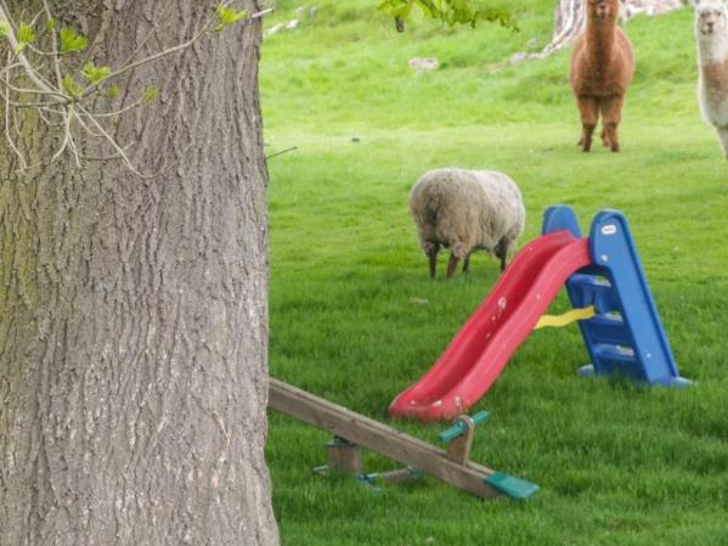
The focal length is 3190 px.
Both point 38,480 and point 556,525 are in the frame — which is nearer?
point 38,480

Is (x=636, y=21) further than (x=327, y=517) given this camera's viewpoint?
Yes

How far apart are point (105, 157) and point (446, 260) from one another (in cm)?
1846

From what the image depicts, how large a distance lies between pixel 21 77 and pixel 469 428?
22.0 feet

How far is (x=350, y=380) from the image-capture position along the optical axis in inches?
766

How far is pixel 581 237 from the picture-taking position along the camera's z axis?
19.2 metres

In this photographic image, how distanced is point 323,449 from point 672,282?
7310 mm

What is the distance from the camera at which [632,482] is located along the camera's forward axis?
15.5 meters

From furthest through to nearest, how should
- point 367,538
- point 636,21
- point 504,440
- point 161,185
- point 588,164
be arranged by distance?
point 636,21 > point 588,164 > point 504,440 > point 367,538 > point 161,185

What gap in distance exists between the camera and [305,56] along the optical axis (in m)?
51.0

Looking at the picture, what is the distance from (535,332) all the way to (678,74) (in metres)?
21.7

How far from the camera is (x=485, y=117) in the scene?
42645 millimetres

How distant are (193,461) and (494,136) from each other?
30746mm

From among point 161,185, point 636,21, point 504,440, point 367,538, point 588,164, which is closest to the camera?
point 161,185

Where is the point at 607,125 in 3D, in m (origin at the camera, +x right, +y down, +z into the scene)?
(2.71, -1.64, 35.59)

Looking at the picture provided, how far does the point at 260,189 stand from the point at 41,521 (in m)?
1.19

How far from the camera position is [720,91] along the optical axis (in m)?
29.7

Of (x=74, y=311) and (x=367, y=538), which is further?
(x=367, y=538)

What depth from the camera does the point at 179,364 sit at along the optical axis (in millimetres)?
8834

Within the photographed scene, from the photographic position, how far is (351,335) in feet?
71.2

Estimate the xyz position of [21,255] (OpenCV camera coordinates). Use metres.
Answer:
(-0.94, -0.05, 8.73)

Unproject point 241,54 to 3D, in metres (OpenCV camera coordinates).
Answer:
(-0.35, -0.61, 8.97)

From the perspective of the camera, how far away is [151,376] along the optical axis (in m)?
8.77
